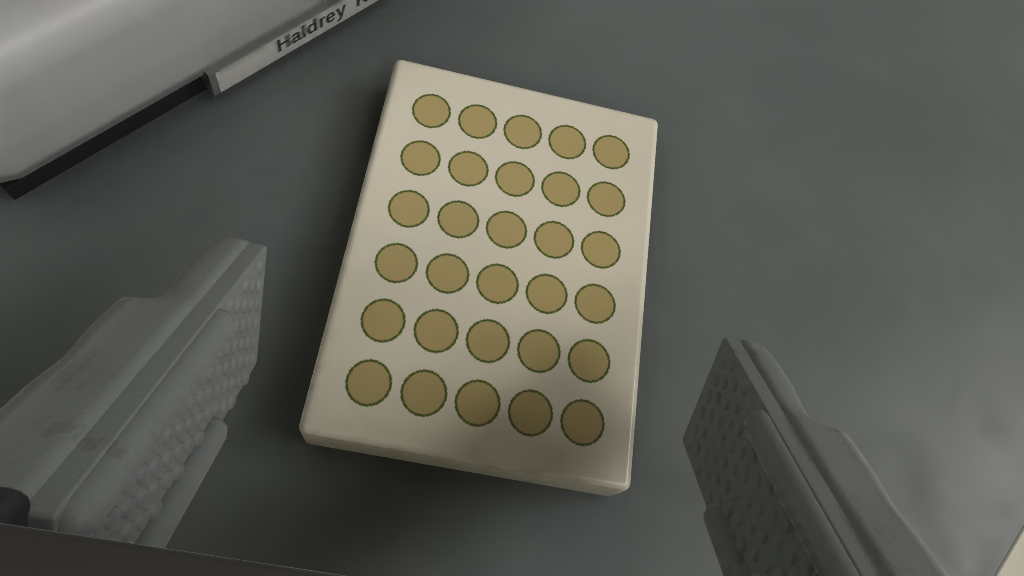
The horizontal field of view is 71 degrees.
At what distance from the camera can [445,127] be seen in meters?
0.201

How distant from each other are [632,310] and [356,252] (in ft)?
0.241

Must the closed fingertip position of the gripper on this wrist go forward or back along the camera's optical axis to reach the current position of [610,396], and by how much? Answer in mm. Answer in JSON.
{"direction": "forward", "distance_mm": 27}

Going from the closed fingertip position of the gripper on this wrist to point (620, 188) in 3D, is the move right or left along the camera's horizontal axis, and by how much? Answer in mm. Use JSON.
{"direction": "right", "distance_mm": 36}

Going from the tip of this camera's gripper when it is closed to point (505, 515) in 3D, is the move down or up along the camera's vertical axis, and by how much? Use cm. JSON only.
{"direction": "down", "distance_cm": 4.4}

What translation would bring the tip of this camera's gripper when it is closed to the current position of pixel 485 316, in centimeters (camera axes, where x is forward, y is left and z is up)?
(2.9, 0.2, 0.6)

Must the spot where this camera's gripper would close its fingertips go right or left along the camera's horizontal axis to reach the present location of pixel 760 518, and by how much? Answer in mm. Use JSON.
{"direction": "right", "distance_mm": 47}

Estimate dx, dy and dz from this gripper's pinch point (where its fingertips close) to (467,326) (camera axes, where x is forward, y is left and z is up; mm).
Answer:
(27, 6, 3)

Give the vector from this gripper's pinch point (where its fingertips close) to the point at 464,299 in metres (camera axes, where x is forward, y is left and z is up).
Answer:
(0.030, 0.007, 0.010)

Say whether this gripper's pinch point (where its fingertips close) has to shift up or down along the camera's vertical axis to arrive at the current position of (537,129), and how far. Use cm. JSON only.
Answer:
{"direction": "up", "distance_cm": 5.8}

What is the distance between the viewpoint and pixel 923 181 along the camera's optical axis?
246 mm

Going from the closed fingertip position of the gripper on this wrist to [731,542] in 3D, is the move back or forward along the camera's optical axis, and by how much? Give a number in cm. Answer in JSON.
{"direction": "back", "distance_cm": 2.5}

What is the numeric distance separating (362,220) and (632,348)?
0.077 m

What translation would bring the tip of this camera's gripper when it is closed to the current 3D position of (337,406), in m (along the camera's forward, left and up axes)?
(0.015, 0.036, -0.015)

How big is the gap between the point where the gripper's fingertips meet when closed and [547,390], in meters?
0.031

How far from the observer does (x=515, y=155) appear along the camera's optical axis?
20.2 centimetres

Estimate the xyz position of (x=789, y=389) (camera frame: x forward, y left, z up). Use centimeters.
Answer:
(13.6, -5.3, -1.9)

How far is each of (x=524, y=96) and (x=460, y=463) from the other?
0.106 metres

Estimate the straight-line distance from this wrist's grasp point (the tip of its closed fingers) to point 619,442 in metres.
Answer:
0.046

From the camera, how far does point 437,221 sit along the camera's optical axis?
19.0 centimetres
